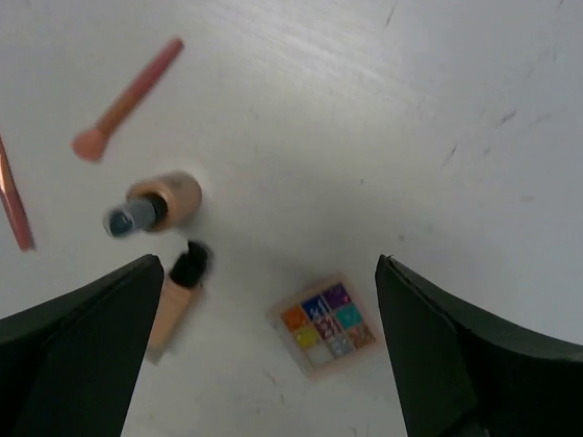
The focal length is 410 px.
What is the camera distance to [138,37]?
29.2 cm

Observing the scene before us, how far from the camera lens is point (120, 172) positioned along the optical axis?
317mm

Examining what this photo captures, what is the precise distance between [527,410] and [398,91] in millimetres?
258

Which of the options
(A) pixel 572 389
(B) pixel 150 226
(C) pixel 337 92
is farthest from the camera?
(C) pixel 337 92

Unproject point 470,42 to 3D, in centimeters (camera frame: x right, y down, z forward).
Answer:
(12.1, -11.9, 27.5)

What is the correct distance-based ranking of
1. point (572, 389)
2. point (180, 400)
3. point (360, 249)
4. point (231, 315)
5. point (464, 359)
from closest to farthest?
point (572, 389)
point (464, 359)
point (360, 249)
point (231, 315)
point (180, 400)

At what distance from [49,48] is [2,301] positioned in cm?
22.0

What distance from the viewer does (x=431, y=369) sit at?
96mm

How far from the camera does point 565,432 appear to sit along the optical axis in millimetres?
56

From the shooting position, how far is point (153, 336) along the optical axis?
31.1 cm

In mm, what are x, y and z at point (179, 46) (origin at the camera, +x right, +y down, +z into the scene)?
(-80, -124, 290)

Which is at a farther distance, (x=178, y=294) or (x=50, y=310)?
(x=178, y=294)

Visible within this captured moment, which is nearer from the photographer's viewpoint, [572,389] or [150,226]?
[572,389]

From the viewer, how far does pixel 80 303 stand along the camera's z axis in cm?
9.5

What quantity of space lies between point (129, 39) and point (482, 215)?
0.948ft

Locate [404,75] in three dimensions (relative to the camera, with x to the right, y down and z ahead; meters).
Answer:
(0.078, -0.099, 0.283)

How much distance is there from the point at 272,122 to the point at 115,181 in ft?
0.438

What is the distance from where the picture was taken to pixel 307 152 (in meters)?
0.301

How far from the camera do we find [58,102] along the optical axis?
0.308 meters

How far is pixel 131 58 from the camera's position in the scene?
0.971ft

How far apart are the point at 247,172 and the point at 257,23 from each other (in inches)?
4.13

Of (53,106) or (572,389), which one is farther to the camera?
(53,106)

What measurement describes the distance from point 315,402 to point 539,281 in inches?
8.01
